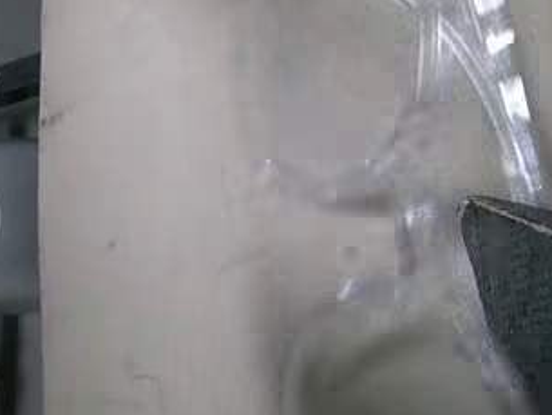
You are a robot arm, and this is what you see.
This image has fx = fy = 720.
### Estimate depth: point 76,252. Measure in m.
Roughly 0.131 metres from the viewpoint.

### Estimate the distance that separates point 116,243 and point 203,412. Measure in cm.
My estimate is 3.4 centimetres.

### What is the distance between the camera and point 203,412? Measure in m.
0.114 metres or so.

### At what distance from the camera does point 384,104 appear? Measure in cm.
Roughly 11.4 centimetres from the viewpoint.

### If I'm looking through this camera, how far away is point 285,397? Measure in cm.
11.0 centimetres from the camera.

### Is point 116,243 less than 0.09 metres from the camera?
no

